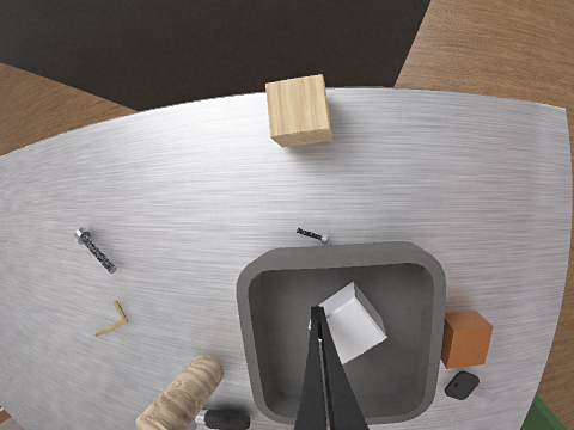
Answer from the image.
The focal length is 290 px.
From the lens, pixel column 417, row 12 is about 477 mm away.
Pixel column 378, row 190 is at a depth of 178 mm.
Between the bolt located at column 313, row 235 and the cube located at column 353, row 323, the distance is 61 mm.
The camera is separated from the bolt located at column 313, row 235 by 183 mm.
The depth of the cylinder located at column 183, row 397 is 155 mm.
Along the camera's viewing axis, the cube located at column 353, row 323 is 150 mm out.
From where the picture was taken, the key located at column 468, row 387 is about 167 mm away.
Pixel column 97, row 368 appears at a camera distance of 244 mm.
